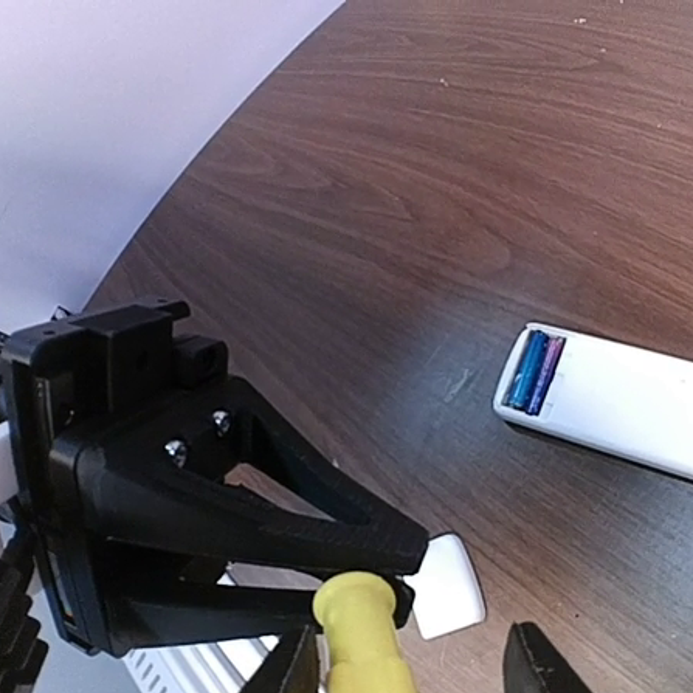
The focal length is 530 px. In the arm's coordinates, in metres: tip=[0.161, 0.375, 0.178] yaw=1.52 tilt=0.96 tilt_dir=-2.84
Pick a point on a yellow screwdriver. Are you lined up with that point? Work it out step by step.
Yellow screwdriver: at (366, 659)
Where the gripper would land if lowered vertically: (411, 650)
Offset right in the image ≈ -0.006 m
Offset up in the image ≈ -0.001 m
Image right, in the arm's axes = (cos(yaw), sin(yaw)) = (cos(1.52), sin(1.52)) = (0.051, 0.999)
Image up, in the arm's axes = (-sin(yaw), cos(yaw)) = (-0.999, 0.051)
Move = offset right · image right + offset up · image up = -0.006 · (0.051, 0.999) + (-0.001) · (-0.999, 0.051) = (0.001, -0.006) m
Goal = tip + move = (0.161, 0.375) + (0.001, -0.006) = (0.162, 0.369) m
Length of the move = √(0.001² + (-0.006)²) = 0.006 m
Lined up (within 0.02 m)? 0.006 < 0.02, so yes
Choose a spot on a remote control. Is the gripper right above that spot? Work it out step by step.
Remote control: at (659, 410)
Where the gripper would land if lowered vertically: (411, 650)
Offset right in the image ≈ 0.059 m
Offset up in the image ≈ 0.091 m
Image right, in the arm's axes = (cos(yaw), sin(yaw)) = (cos(1.52), sin(1.52)) = (0.051, 0.999)
Image up, in the arm's axes = (-sin(yaw), cos(yaw)) = (-0.999, 0.051)
Move = offset right · image right + offset up · image up = 0.059 · (0.051, 0.999) + 0.091 · (-0.999, 0.051) = (-0.088, 0.064) m
Goal = tip + move = (0.161, 0.375) + (-0.088, 0.064) = (0.073, 0.439) m
Length of the move = √((-0.088)² + 0.064²) = 0.109 m
Lined up (within 0.02 m)? 0.109 ≥ 0.02, so no
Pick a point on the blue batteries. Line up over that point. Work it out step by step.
Blue batteries: at (534, 377)
Where the gripper would land if lowered vertically: (411, 650)
Offset right in the image ≈ -0.001 m
Offset up in the image ≈ 0.123 m
Image right, in the arm's axes = (cos(yaw), sin(yaw)) = (cos(1.52), sin(1.52)) = (0.051, 0.999)
Image up, in the arm's axes = (-sin(yaw), cos(yaw)) = (-0.999, 0.051)
Move = offset right · image right + offset up · image up = -0.001 · (0.051, 0.999) + 0.123 · (-0.999, 0.051) = (-0.123, 0.005) m
Goal = tip + move = (0.161, 0.375) + (-0.123, 0.005) = (0.038, 0.380) m
Length of the move = √((-0.123)² + 0.005²) = 0.123 m
Lined up before the move (within 0.02 m)? 0.123 ≥ 0.02, so no
